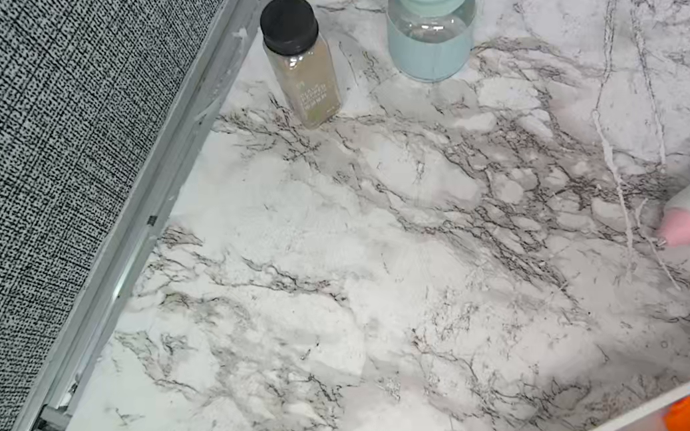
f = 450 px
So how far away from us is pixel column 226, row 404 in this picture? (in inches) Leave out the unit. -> 14.0
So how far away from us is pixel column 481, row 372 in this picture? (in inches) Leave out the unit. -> 13.3
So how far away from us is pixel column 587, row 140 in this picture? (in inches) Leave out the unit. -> 15.3
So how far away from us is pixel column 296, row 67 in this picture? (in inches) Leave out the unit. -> 14.1
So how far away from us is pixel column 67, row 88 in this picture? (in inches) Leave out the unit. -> 15.6
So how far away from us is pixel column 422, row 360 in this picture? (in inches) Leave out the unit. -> 13.6
